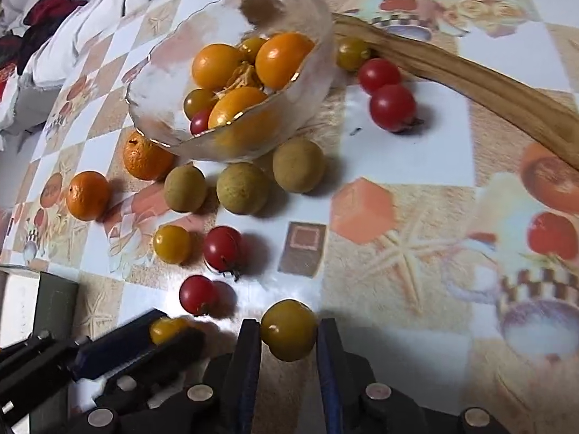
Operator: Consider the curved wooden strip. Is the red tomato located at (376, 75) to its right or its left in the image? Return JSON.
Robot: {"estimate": "left"}
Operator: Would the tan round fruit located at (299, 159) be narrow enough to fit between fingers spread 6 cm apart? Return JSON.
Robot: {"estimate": true}
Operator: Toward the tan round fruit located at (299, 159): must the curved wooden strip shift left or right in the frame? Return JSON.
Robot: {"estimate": "left"}
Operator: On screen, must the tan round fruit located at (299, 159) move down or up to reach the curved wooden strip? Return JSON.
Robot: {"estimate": "up"}
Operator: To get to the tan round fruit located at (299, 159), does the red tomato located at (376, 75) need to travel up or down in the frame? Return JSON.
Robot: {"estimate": "down"}
